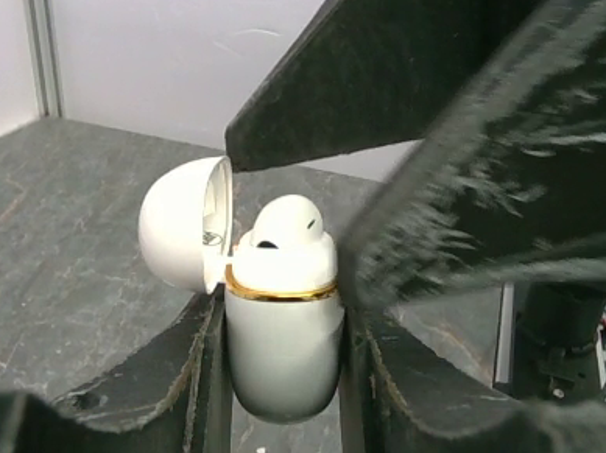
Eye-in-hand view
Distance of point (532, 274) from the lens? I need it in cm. 9.9 cm
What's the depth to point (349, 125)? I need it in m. 0.164 m
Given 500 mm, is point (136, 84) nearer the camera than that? No
